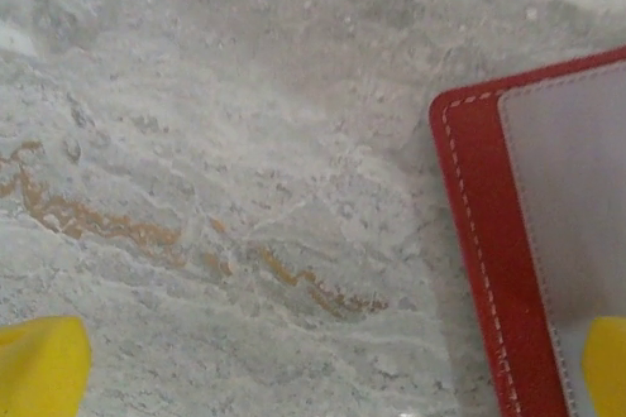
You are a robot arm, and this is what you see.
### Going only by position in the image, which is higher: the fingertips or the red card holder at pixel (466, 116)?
In the image, the red card holder at pixel (466, 116) appears higher than the fingertips.

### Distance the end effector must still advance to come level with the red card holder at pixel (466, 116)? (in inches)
Something like 1.4 inches.

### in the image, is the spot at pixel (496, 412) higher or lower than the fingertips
In the image, the spot at pixel (496, 412) appears lower than the fingertips.

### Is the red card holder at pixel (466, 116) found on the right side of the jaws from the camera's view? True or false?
true

